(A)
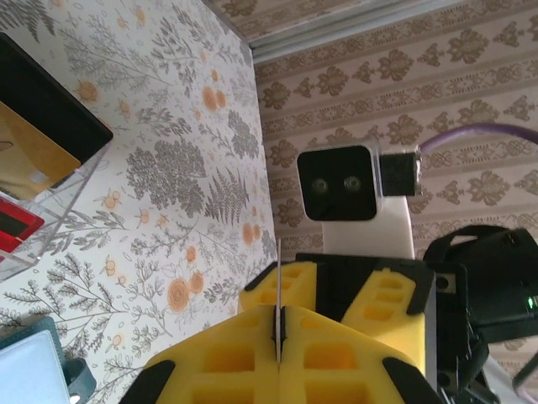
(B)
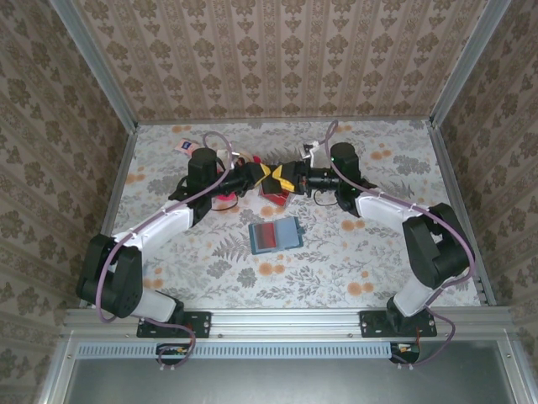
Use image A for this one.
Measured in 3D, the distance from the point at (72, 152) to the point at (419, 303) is 22.7 centimeters.
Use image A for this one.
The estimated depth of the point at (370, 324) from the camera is 10.9 centimeters.
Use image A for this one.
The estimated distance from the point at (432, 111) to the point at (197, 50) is 46.9 centimeters.
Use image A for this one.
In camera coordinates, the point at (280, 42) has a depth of 74.4 centimeters.
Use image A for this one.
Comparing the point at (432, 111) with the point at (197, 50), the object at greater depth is the point at (432, 111).
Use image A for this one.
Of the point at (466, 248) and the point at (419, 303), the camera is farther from the point at (466, 248).
